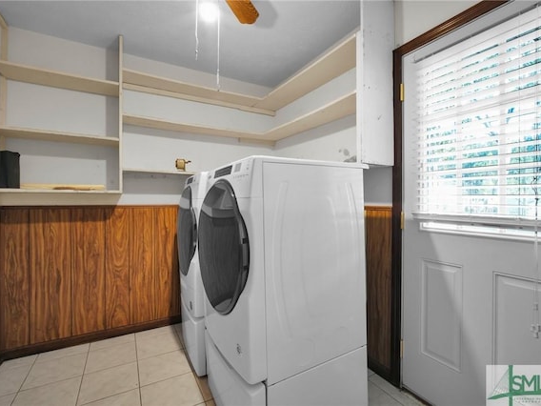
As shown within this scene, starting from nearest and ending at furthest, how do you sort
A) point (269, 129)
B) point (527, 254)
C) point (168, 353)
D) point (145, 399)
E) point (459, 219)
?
point (527, 254), point (459, 219), point (145, 399), point (168, 353), point (269, 129)

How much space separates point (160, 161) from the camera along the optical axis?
8.94 feet

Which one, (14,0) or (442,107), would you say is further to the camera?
(14,0)

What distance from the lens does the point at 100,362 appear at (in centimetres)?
208

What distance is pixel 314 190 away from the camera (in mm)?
1308

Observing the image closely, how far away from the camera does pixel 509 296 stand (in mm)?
1242

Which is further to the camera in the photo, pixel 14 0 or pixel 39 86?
pixel 39 86

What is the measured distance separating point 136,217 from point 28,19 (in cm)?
170

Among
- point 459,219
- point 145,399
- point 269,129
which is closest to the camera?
point 459,219

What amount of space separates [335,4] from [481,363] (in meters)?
2.35

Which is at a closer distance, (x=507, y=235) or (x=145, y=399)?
(x=507, y=235)

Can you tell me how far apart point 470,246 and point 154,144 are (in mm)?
2651

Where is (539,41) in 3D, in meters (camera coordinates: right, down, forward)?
(1.15, -0.69, 1.13)

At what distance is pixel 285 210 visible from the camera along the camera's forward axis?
1.22 m

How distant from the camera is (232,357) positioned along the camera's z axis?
1.27 meters

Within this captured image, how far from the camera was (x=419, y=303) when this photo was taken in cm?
162

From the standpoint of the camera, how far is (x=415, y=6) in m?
1.65

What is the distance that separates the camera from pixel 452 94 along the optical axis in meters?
1.45

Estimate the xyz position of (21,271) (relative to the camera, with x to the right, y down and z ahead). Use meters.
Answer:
(-1.92, 0.53, 2.17)

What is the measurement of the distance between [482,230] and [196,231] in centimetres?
163

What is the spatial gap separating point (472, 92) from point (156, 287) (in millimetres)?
2811

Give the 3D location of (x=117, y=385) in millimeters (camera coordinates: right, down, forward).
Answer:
(-998, 1193, 1818)

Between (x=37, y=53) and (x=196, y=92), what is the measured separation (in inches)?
49.4
